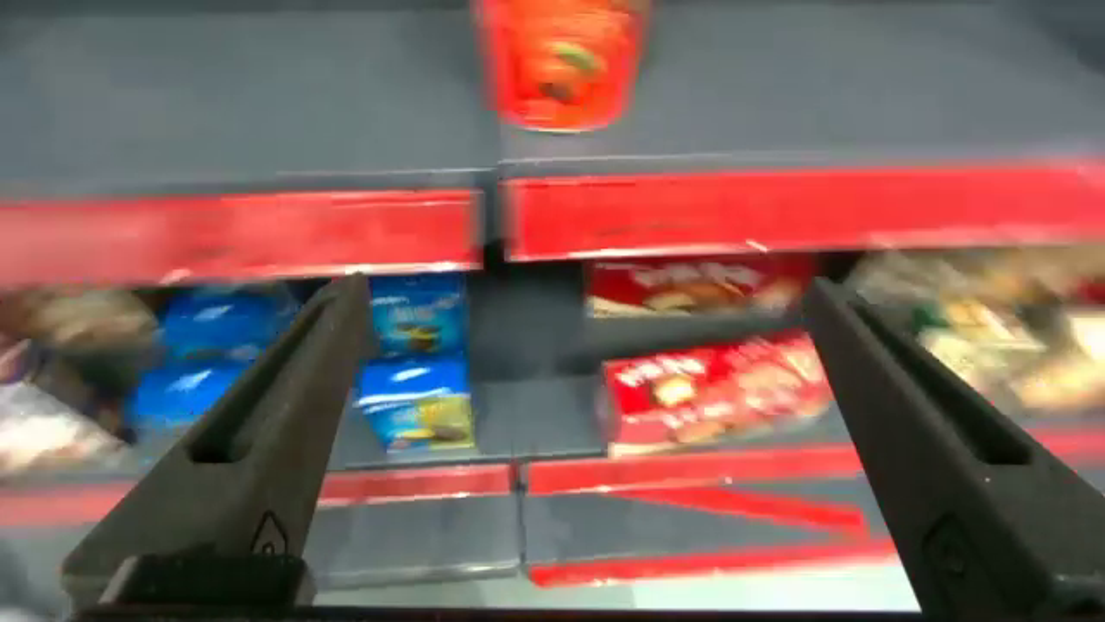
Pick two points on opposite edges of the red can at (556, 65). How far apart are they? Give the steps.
Physical span ≈ 6.7 cm
Endpoints: (491, 65), (636, 65)
Span in pixels = 636 − 491 = 145 px
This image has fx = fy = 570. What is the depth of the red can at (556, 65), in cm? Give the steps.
Distance = focal length × physical span / span in pixels = 570 × 6.7 / 145 = 26.3 cm
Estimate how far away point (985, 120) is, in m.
0.288
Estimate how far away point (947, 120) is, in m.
0.287
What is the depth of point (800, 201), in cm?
27.9
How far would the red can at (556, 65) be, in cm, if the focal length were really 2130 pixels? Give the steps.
Distance = focal length × physical span / span in pixels = 2130 × 6.7 / 145 = 98.4 cm
